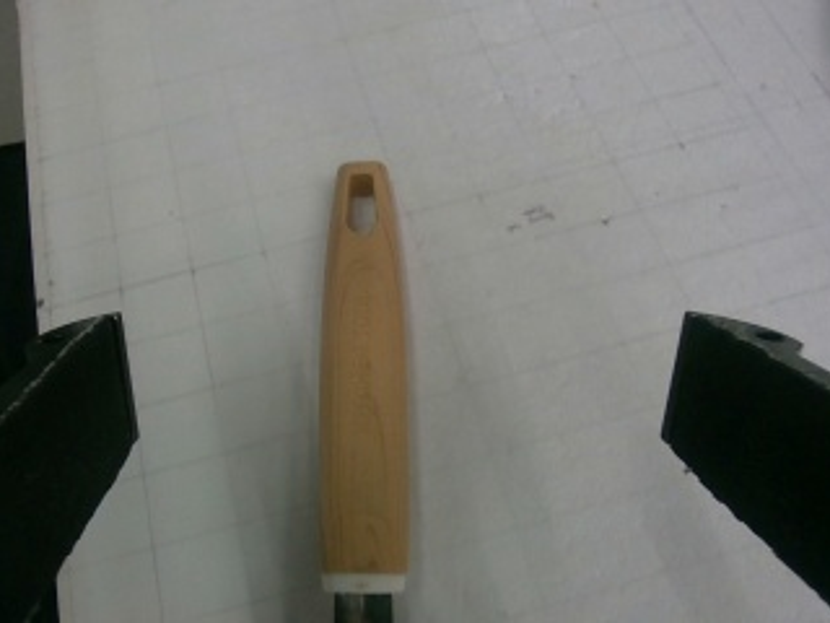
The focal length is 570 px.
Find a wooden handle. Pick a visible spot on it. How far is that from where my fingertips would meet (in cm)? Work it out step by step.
Where the fingertips would meet: at (381, 343), depth ~ 11.2 cm
Wooden handle: at (367, 377), depth ~ 14.0 cm
Forward = object depth - fingertip depth = 14.0 - 11.2 = 2.8 cm
Right of the fingertips ~ -0.1 cm
Down from the fingertips ~ 1.0 cm
Distance = sqrt(forward**2 + right**2 + down**2) = sqrt(2.8**2 + (-0.1)**2 + 1.0**2) = 3.0 cm
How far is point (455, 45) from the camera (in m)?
0.206
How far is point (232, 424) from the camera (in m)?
0.162
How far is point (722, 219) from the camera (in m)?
0.175
